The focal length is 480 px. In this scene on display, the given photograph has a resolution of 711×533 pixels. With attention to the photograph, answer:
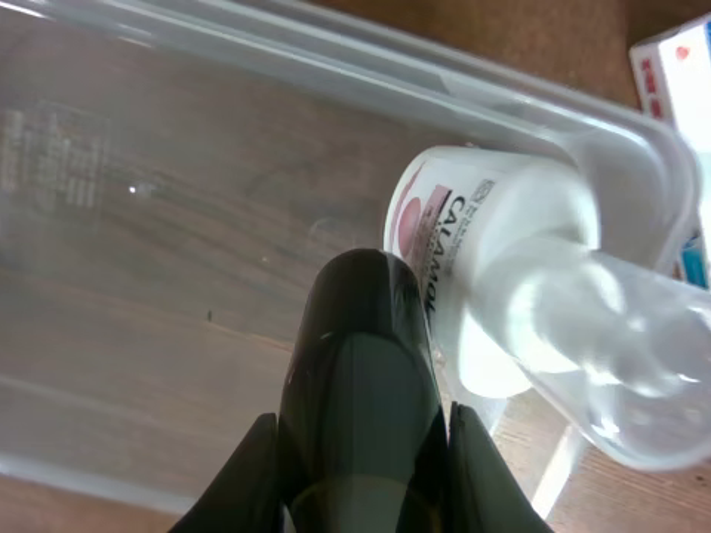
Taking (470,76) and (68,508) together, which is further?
(68,508)

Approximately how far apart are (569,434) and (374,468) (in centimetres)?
21.1

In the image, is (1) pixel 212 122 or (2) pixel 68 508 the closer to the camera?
(1) pixel 212 122

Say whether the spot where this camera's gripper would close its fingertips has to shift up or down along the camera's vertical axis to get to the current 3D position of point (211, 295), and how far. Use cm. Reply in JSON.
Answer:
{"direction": "up", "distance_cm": 2.1}

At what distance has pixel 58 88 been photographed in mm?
195

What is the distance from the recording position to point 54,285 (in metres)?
0.219

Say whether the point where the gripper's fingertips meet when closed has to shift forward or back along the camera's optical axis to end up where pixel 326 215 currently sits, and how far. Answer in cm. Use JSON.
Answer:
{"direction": "forward", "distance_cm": 11.8}

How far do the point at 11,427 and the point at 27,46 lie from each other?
18.5 cm

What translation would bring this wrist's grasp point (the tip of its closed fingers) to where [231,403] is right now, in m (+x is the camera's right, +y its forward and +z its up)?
(-0.058, 0.143, -0.034)

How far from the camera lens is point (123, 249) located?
215 millimetres

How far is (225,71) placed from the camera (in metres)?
0.196

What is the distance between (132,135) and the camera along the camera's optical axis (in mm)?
201

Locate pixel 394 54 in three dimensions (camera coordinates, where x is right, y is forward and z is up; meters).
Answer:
(0.016, 0.196, 0.087)

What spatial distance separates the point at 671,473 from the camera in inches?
10.04

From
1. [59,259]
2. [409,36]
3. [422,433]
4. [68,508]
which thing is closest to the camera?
[422,433]

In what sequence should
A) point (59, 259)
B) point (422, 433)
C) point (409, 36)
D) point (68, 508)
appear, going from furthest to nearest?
point (68, 508) > point (59, 259) > point (409, 36) > point (422, 433)

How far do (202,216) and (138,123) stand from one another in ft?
0.154

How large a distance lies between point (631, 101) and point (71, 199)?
24.5cm

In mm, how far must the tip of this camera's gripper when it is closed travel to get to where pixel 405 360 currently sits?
22

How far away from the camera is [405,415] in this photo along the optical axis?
8.1 centimetres

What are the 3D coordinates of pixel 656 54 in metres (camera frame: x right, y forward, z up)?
(0.110, 0.178, 0.077)

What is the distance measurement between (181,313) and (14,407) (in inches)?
4.12

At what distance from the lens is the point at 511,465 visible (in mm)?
252

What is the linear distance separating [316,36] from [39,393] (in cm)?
21.6

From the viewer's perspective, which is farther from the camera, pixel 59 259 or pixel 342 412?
pixel 59 259

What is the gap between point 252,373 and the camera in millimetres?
234

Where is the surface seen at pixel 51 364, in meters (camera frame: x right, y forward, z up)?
(-0.150, 0.230, -0.049)
